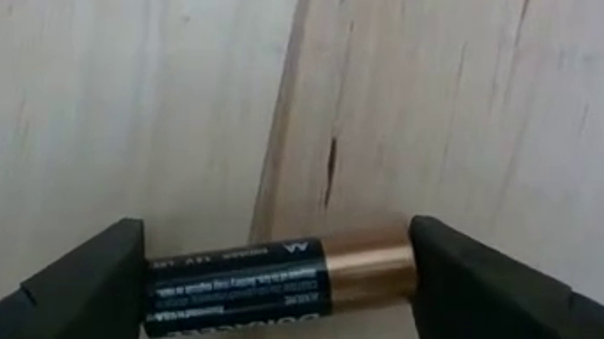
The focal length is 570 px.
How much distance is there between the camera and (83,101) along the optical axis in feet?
0.331

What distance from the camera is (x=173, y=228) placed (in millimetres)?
104

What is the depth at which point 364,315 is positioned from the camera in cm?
11.1

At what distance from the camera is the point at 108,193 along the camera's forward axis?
10.2cm

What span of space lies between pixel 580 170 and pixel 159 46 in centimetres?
8.3

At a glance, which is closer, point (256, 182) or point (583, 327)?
point (583, 327)

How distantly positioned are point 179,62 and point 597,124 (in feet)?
0.264

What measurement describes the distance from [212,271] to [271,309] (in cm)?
1.2

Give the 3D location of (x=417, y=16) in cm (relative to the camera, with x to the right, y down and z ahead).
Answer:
(2.1, -2.9, 11.0)

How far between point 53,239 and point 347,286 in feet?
0.174

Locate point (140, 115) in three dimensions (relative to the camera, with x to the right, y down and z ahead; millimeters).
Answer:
(-30, -10, 103)

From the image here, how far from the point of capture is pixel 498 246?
0.115 meters

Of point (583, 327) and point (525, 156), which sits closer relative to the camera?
point (583, 327)

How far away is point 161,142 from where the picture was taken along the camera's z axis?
0.103m

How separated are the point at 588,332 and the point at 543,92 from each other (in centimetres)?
5.9

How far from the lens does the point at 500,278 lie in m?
0.080

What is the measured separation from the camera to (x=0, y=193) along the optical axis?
9.9cm

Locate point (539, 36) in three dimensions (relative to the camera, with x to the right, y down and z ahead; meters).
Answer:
(0.045, -0.026, 0.114)

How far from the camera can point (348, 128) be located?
10.9 centimetres

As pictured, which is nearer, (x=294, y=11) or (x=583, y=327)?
(x=583, y=327)
